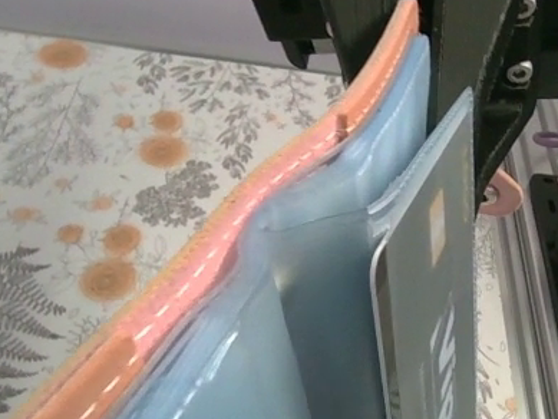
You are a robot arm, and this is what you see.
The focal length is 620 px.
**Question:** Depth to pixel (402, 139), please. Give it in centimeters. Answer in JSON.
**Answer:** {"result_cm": 10.2}

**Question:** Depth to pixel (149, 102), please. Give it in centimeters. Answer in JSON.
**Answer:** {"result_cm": 65.3}

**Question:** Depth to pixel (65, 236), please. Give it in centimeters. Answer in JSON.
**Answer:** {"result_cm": 54.0}

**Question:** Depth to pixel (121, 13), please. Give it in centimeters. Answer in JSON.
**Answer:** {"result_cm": 77.1}

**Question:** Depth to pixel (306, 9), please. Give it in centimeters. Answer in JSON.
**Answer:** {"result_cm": 18.0}

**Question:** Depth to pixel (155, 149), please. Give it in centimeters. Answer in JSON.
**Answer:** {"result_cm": 60.9}

